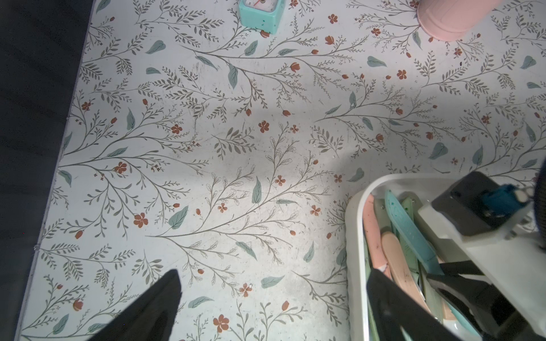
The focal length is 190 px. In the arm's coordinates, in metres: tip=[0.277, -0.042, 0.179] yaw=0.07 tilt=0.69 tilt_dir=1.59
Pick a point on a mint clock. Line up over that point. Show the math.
Mint clock: at (262, 12)
Spot straight below the gripper: (267, 238)
Error right in the picture ≈ -0.009 m
Error up in the picture ≈ 0.302 m
Picture right, in the arm's axes = (cos(yaw), sin(yaw)) = (cos(0.07), sin(0.07)) = (0.998, 0.070)
Picture up, in the arm's axes = (-sin(yaw), cos(yaw)) = (-0.070, 0.998)
Move = error right × picture right + error up × picture up = -0.009 × (0.998, 0.070) + 0.302 × (-0.070, 0.998) = (-0.030, 0.301) m
New position = tip + move = (0.277, -0.042) + (-0.030, 0.301) = (0.247, 0.259) m
Distance to move = √((-0.030)² + 0.301²) = 0.302 m
Lined up before moving (within 0.02 m)? 0.302 ≥ 0.02, so no
